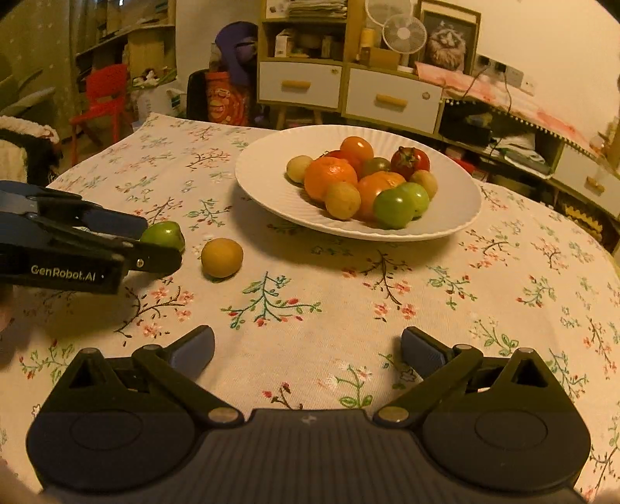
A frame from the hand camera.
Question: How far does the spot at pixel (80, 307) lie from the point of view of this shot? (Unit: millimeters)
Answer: Roughly 154 mm from the viewpoint.

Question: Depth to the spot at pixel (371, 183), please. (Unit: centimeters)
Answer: It's about 20.7 cm away.

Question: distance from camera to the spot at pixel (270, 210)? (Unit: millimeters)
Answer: I'd say 174 mm.

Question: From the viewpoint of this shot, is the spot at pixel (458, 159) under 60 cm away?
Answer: no

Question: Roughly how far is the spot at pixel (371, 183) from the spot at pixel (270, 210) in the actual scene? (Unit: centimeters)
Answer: Approximately 8.3 cm.

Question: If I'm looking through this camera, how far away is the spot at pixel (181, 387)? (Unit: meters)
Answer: Somewhere near 0.065 m.

